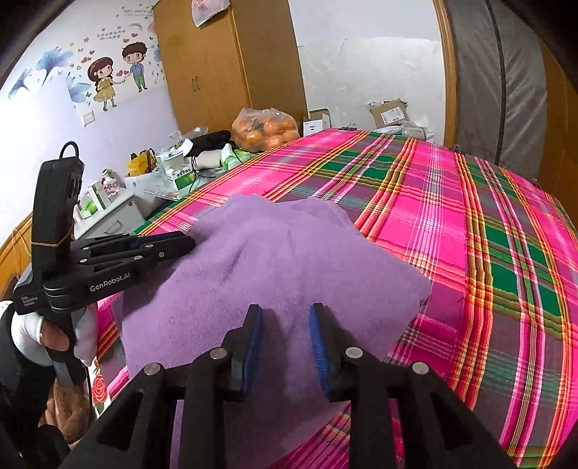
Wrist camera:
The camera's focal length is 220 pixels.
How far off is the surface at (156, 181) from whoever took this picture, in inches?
31.7 inches.
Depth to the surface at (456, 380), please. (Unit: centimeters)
9.5 centimeters.
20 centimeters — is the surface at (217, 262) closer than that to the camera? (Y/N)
Y.
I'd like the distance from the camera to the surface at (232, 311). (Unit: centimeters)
13.3 centimeters.
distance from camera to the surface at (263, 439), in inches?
3.2 inches.
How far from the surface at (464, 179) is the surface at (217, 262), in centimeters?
41.1 centimeters.
